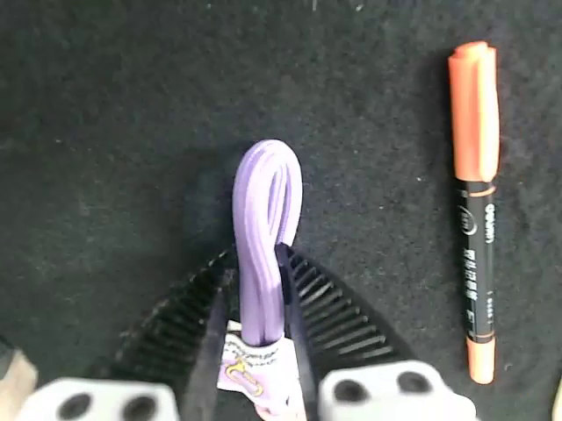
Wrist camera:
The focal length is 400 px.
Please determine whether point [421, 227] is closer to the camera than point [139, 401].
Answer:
no
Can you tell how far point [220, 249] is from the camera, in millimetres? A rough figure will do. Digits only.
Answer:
129
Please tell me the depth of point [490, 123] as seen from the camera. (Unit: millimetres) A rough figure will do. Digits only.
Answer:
118
